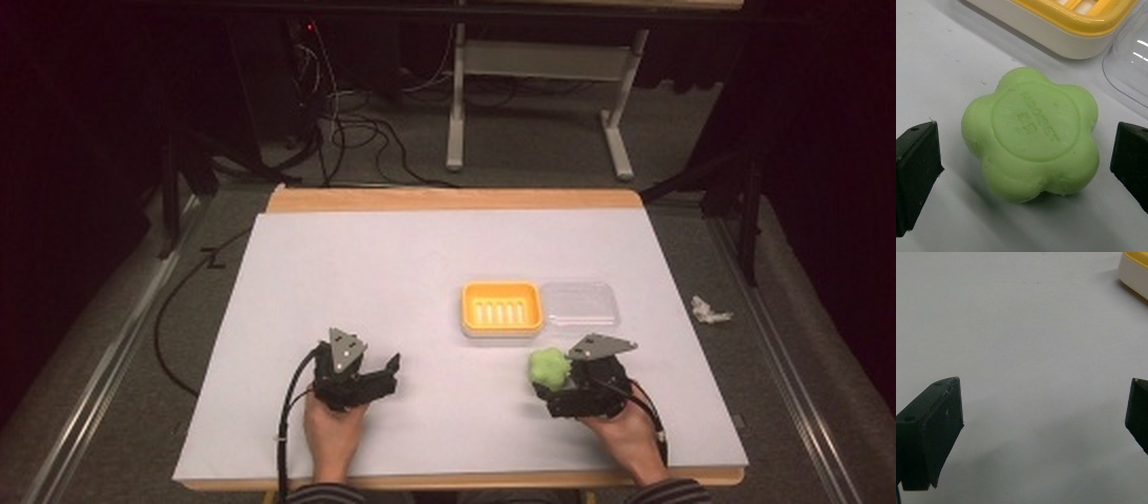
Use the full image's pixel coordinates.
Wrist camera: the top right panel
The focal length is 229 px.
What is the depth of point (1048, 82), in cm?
10.9
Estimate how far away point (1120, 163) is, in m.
0.091
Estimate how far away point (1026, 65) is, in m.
0.154
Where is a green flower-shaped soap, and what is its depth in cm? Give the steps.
Position in the image: (1034, 135)
Edges: (966, 143), (1096, 122)
Span in the image = √((1096 − 966)² + (143 − 122)²) = 132 px
Actual span ≈ 6.0 cm
Distance from the camera = focal length × actual span / span in the image = 229 × 6.0 / 132 = 10.4 cm
